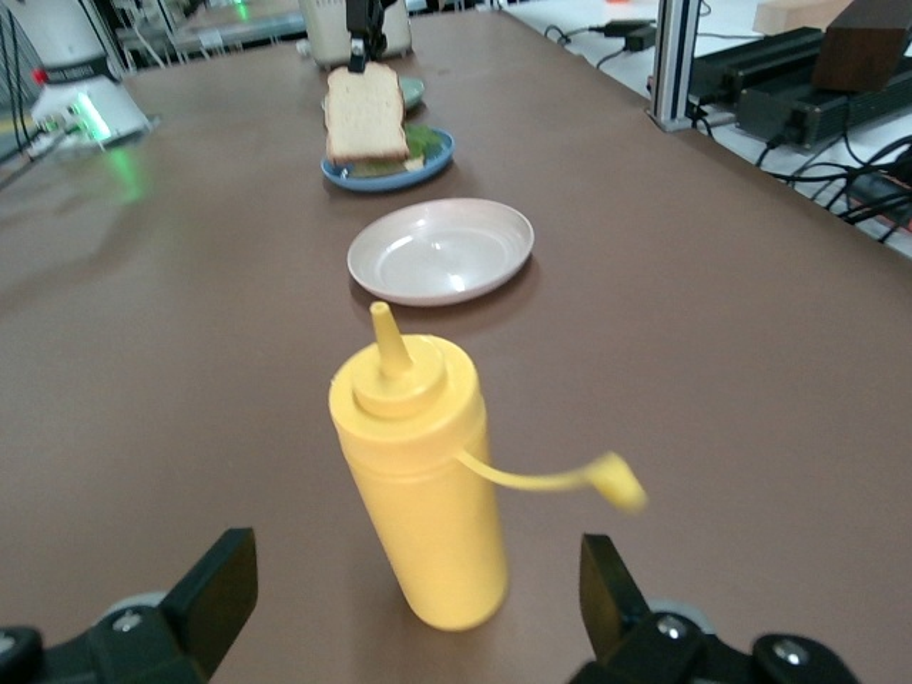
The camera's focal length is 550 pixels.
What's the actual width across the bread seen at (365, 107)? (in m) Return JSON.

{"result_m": 0.105}

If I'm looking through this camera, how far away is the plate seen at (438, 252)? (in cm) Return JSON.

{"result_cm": 60.6}

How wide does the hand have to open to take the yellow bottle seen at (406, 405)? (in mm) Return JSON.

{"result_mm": 56}

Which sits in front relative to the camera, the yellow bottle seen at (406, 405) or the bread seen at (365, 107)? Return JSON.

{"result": "yellow bottle"}

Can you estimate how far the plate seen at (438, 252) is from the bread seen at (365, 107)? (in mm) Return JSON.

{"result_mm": 275}

